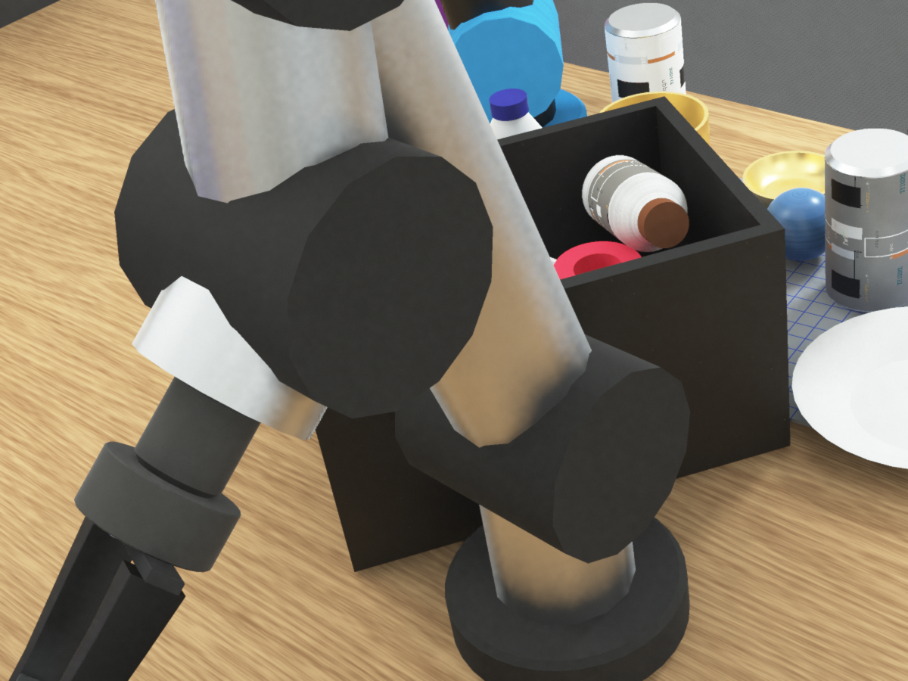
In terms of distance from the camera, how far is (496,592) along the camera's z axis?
83.6 cm

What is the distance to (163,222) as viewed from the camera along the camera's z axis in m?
0.58

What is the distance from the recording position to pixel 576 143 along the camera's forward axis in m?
1.01

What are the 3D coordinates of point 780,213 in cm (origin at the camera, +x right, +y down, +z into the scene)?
(25.0, -9.8, 109.6)

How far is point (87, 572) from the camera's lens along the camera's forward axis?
62.6 centimetres

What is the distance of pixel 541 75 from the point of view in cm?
124.0

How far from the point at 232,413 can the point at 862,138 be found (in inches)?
23.79

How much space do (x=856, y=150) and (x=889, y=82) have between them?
1.85 metres

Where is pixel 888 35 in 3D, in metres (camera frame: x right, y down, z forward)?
(0.880, -0.618, 2.900)

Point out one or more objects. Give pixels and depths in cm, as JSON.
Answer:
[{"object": "bottle", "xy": [635, 203], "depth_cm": 91.8}, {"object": "ball", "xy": [801, 222], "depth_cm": 108.7}]

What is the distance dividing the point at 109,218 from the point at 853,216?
70.8 centimetres

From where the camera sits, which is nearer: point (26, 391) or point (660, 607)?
point (660, 607)

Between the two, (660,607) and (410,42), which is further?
(660,607)

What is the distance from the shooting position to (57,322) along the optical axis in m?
1.23

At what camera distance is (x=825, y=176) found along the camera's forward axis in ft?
3.35

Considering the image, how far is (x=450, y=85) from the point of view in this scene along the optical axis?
59.1 cm

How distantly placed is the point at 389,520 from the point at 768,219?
0.30 metres

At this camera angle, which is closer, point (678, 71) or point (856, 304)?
point (856, 304)
